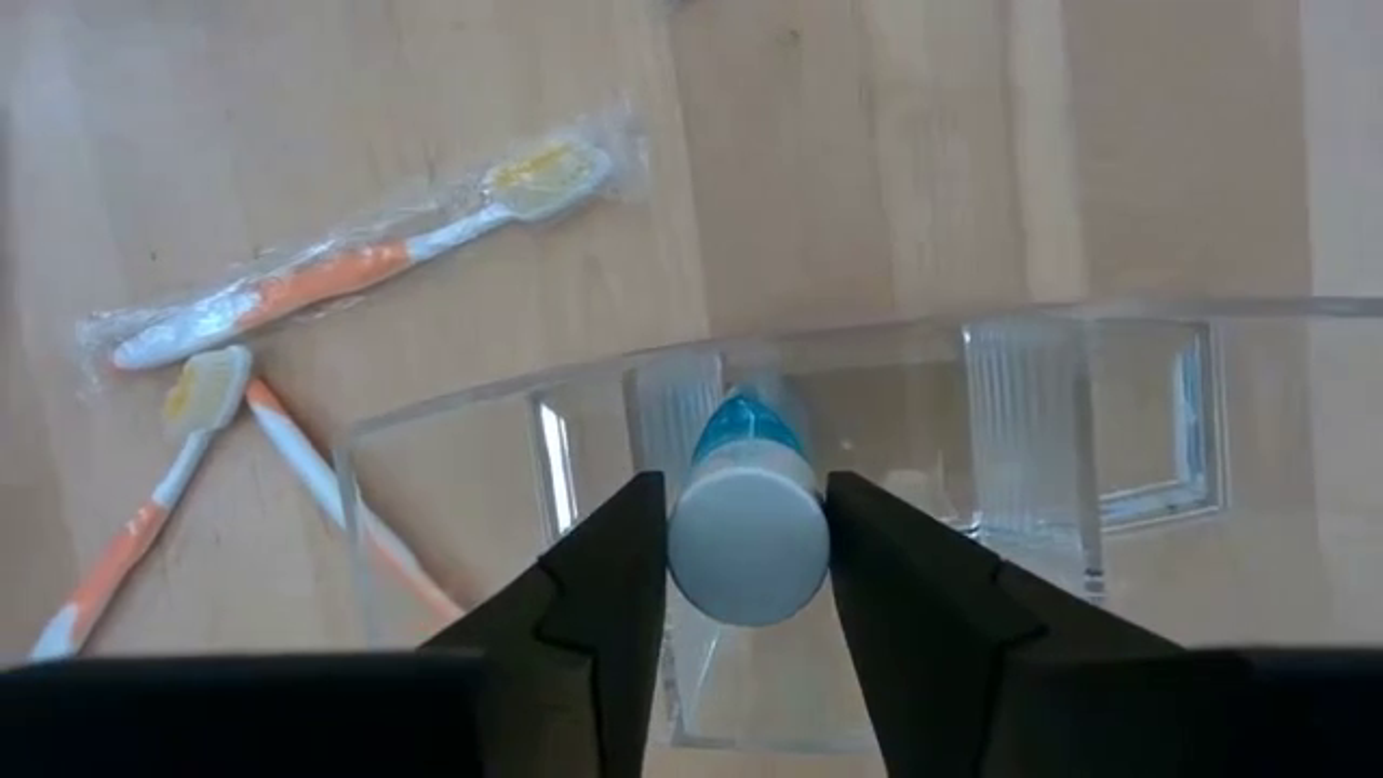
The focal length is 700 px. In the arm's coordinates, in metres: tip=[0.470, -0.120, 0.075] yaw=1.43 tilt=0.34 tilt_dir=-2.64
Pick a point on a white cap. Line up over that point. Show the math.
White cap: at (748, 539)
Going straight down, the gripper lands at: (756, 502)
Gap right in the image ≈ 0.002 m
Gap up in the image ≈ 0.000 m
Image right, in the arm's axes = (cos(yaw), sin(yaw)) = (cos(1.43), sin(1.43)) = (0.140, 0.990)
Image up, in the arm's axes = (-sin(yaw), cos(yaw)) = (-0.990, 0.140)
Move = gap right × image right + gap up × image up = 0.002 × (0.140, 0.990) + 0.000 × (-0.990, 0.140) = (0.000, 0.002) m
Target = tip + move = (0.470, -0.120) + (0.000, 0.002) = (0.470, -0.118) m
Distance to move = √(0.000² + 0.002²) = 0.002 m
Lined up already (within 0.02 m)? 0.002 < 0.02, so yes
